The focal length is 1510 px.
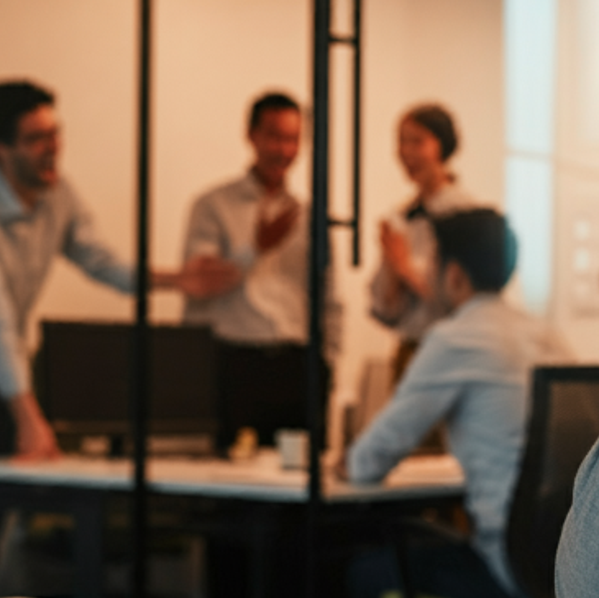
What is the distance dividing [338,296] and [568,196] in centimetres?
69

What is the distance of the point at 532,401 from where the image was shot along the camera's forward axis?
358cm

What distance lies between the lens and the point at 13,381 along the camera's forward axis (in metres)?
4.65

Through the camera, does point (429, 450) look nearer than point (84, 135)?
Yes

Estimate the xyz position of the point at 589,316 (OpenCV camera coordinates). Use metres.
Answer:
(0.68, 0.04, 3.54)

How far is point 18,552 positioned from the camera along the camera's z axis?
15.4 ft

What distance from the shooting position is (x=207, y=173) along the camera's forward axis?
14.3 feet

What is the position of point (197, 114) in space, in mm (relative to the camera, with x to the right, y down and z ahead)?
(-295, -534, 4395)

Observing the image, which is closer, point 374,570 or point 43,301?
point 374,570

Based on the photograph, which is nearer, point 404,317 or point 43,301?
point 404,317

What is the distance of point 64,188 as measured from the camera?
181 inches

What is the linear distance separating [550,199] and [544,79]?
291mm

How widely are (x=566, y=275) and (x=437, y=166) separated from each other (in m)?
0.47

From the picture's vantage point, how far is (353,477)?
3904 mm

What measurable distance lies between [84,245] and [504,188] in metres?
1.42

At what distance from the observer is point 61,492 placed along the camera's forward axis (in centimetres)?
456

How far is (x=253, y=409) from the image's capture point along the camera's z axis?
4.14 metres

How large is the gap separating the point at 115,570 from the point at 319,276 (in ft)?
3.78

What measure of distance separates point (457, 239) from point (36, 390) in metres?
1.52

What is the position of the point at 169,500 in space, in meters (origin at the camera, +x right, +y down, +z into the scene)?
(-0.37, 0.58, 4.32)

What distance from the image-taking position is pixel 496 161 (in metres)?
3.71
